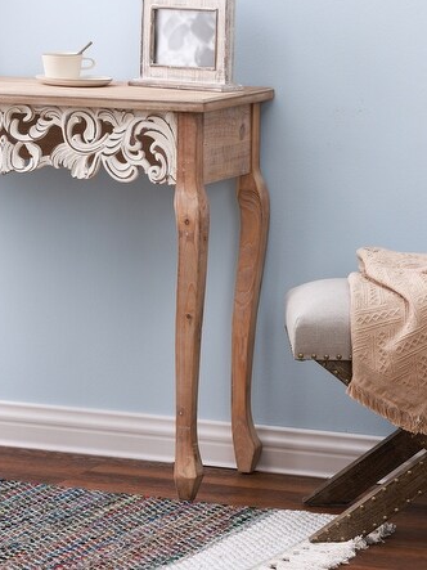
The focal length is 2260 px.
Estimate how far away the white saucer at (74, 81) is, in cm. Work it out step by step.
Endpoints: (36, 80), (112, 80)
Physical size ≈ 17.4 cm
Apparent size = 112 - 36 = 76 px
Distance from the camera = focal length * physical size / apparent size = 2260 * 17.4 / 76 = 517.4 cm
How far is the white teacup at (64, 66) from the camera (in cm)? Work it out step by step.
Endpoints: (42, 64), (94, 65)
Physical size ≈ 12.1 cm
Apparent size = sqrt((94 - 42)^2 + (65 - 64)^2) = 52 px
Distance from the camera = focal length * physical size / apparent size = 2260 * 12.1 / 52 = 525.9 cm
